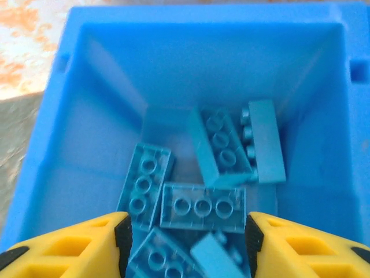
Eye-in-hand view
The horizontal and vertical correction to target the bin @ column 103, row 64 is 0.053 m left and 0.052 m up.
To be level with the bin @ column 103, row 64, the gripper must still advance 0.079 m.
